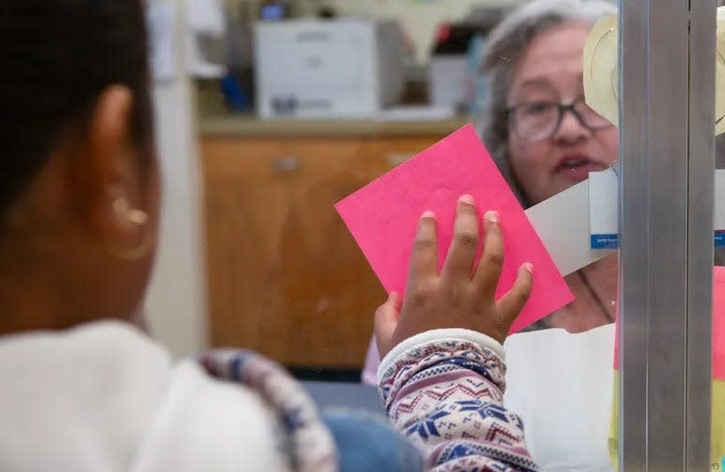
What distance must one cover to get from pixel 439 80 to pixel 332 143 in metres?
1.48

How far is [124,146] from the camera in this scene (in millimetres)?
502

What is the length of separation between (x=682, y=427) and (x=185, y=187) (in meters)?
0.34

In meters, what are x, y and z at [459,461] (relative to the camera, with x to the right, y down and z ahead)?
(0.05, 0.12, 0.62)

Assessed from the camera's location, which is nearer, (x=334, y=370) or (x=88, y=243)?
(x=88, y=243)

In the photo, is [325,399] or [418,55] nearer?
[325,399]

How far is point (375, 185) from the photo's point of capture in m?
0.78

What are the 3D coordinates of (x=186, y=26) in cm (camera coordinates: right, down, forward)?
(-52, -62, 348)

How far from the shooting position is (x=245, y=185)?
1.05 m

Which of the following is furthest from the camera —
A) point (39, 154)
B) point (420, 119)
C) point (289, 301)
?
point (420, 119)

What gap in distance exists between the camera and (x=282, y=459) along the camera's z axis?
1.58 ft

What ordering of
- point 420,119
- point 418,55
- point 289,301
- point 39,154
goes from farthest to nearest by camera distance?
point 418,55 > point 420,119 > point 289,301 > point 39,154

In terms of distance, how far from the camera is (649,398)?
0.72 m

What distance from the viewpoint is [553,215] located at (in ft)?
2.48

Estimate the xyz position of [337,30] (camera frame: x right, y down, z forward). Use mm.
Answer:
(-71, -592, 3363)

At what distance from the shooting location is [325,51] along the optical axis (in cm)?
343

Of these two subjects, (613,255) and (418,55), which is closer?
(613,255)

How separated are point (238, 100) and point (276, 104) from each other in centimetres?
11

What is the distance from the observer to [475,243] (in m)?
0.74

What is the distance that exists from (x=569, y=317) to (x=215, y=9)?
9.52 feet

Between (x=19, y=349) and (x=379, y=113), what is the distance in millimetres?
2372

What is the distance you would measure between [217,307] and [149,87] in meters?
0.55

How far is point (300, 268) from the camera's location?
911mm
